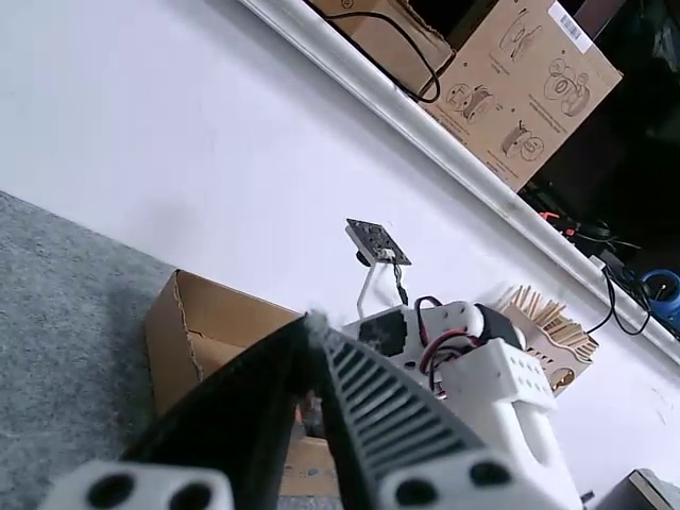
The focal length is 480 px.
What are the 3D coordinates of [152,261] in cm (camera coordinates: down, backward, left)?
(0.6, -46.5, 18.2)

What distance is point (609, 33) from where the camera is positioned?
2.618 ft

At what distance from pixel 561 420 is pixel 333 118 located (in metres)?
0.678

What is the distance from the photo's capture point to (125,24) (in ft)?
1.239

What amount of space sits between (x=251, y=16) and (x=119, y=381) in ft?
0.998

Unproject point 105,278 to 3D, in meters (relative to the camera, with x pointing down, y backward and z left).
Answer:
(0.019, -0.392, 0.191)

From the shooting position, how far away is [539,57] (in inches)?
21.52

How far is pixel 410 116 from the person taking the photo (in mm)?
460

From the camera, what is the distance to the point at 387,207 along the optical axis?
54.0cm

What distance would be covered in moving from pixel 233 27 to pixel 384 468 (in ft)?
1.331

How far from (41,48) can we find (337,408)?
0.400 meters

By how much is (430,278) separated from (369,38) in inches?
12.06

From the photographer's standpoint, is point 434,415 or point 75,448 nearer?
point 434,415

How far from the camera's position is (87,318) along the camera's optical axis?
34.0cm

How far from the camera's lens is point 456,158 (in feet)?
1.676

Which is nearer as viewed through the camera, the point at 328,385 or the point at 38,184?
the point at 328,385

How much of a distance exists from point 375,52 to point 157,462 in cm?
41.2

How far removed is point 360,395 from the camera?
0.327 feet

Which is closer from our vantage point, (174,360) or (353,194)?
(174,360)

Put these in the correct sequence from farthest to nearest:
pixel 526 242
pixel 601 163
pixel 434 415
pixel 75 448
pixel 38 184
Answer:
pixel 601 163
pixel 526 242
pixel 38 184
pixel 75 448
pixel 434 415

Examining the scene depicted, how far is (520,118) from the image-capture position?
1.882 feet

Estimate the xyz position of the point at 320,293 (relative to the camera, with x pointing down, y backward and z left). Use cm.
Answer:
(4.5, -56.6, 2.3)

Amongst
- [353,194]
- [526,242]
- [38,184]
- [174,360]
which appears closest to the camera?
[174,360]
